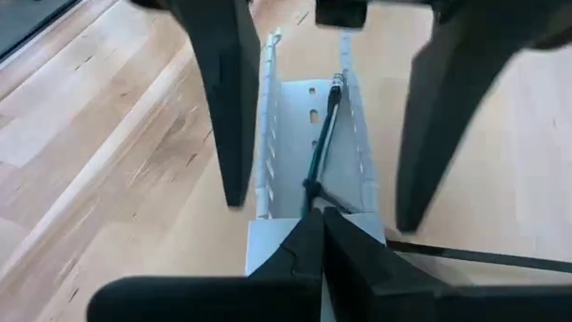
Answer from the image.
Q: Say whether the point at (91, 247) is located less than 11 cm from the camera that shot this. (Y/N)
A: N
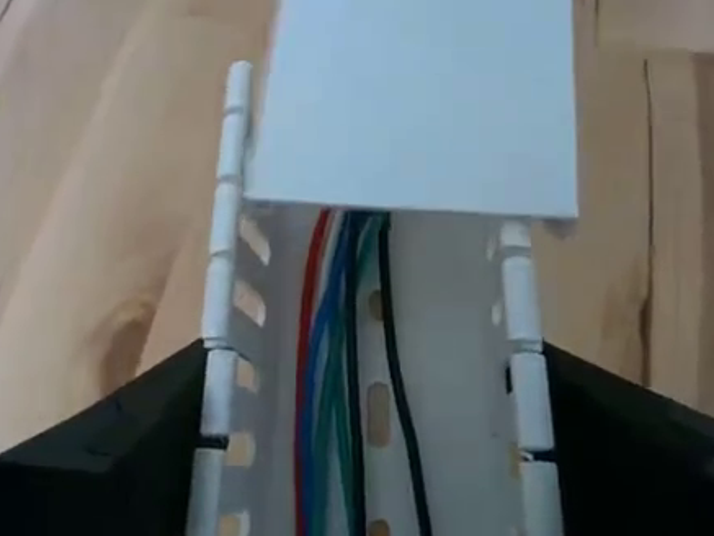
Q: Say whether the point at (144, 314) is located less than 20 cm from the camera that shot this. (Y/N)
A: Y
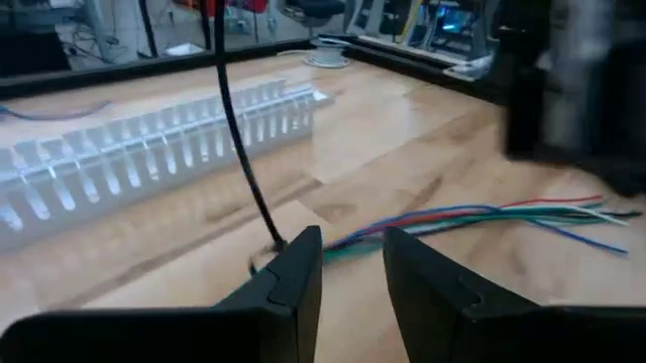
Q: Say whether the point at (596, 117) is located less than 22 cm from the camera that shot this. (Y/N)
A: Y
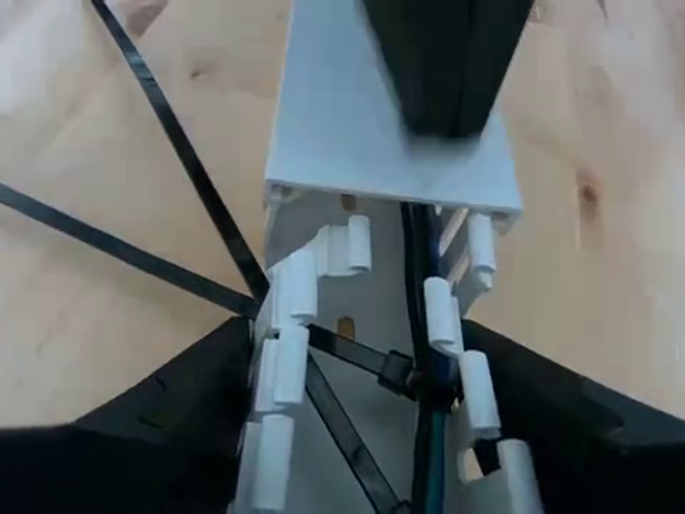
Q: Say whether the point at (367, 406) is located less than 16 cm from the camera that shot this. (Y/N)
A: Y
